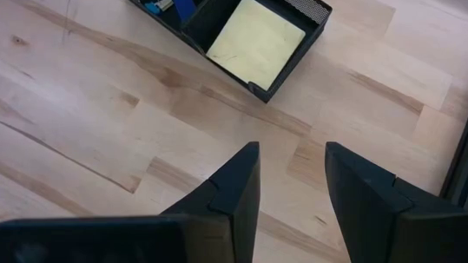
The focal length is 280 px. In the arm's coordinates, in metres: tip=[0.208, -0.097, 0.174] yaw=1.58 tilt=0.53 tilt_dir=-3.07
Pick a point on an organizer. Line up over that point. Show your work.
Organizer: pixel (223, 15)
Going straight down, the gripper lands at: (289, 153)
Error right in the image ≈ -0.069 m
Error up in the image ≈ 0.143 m
Image right, in the arm's axes = (cos(yaw), sin(yaw)) = (cos(1.58), sin(1.58)) = (-0.009, 1.000)
Image up, in the arm's axes = (-sin(yaw), cos(yaw)) = (-1.000, -0.009)
Move = error right × image right + error up × image up = -0.069 × (-0.009, 1.000) + 0.143 × (-1.000, -0.009) = (-0.142, -0.070) m
Goal = tip + move = (0.208, -0.097) + (-0.142, -0.070) = (0.066, -0.167) m
Length of the move = √((-0.142)² + (-0.070)²) = 0.158 m
Lined up to begin with (within 0.02 m)? 0.158 ≥ 0.02, so no
